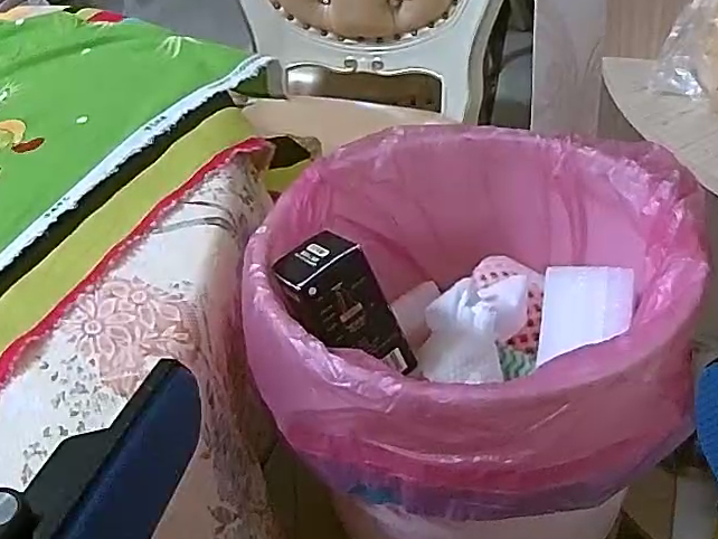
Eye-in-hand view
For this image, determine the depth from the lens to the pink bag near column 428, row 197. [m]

0.450 meters.

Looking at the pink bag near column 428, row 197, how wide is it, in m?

0.206 meters.

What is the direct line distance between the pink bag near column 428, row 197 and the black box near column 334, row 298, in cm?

13.5 centimeters.

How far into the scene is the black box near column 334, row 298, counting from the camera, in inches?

13.0 inches.

